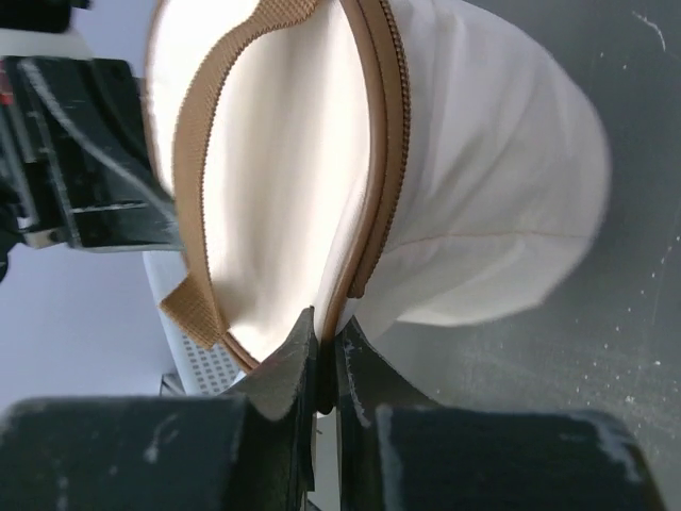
Q1. Tell me by how much the spot at (x=6, y=340) is farther from the camera than the spot at (x=282, y=295).
A) 0.48 m
B) 0.96 m
C) 0.24 m
A1. A

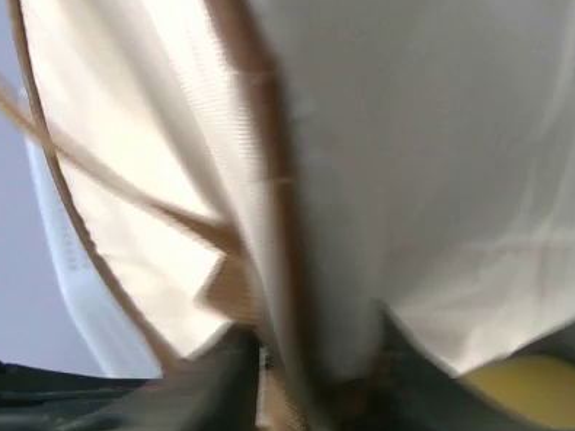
Q2. Tell me by how much the spot at (x=367, y=408) is farther from the camera than the spot at (x=211, y=402).
A) 0.03 m
B) 0.01 m
A2. A

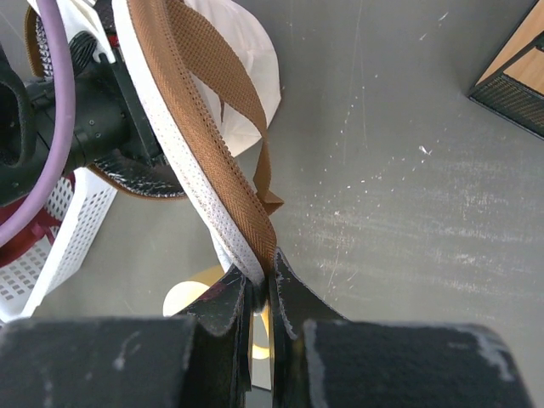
Q3. Tell me by how much the spot at (x=292, y=29) is farther from the camera than the spot at (x=540, y=97).
A) 0.21 m
B) 0.14 m
A3. B

